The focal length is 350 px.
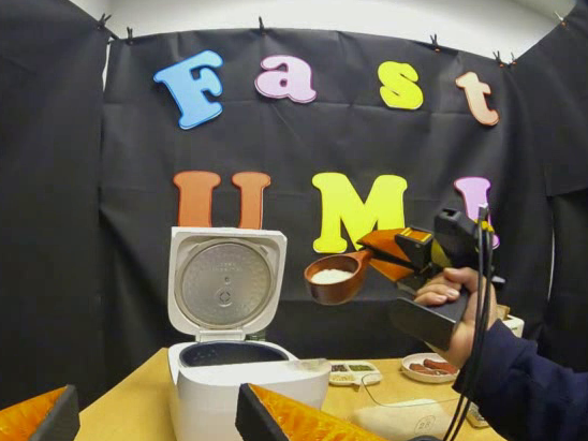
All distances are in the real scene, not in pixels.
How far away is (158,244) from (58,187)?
37.1 centimetres

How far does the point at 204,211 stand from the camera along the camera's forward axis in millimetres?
1054

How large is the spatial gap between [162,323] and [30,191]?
0.62 m

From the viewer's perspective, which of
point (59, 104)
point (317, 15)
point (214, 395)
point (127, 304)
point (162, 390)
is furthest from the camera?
point (317, 15)

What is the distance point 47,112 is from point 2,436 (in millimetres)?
1020

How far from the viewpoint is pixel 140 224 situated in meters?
1.00

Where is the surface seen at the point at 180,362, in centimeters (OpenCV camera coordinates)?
(-16.9, 26.2, 48.9)

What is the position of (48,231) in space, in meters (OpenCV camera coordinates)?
(-0.660, 0.027, 0.759)

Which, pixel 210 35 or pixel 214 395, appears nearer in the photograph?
pixel 214 395

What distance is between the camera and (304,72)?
1167mm

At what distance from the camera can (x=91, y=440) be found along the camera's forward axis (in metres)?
0.37

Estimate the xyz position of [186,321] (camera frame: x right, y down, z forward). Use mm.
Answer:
(-198, 221, 605)

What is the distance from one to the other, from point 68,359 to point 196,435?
0.70 m

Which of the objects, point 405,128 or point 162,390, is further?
point 405,128

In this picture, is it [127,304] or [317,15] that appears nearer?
[127,304]

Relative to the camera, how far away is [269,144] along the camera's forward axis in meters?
1.12

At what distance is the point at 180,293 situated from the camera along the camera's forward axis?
1.967 ft

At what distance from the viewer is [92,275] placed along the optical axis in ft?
3.00

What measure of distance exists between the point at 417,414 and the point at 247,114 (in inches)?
42.28

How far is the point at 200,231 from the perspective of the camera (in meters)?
0.59

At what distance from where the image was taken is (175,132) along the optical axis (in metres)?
1.09

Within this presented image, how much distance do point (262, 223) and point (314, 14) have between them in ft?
3.92

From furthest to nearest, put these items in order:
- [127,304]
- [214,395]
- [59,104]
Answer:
[127,304] → [59,104] → [214,395]
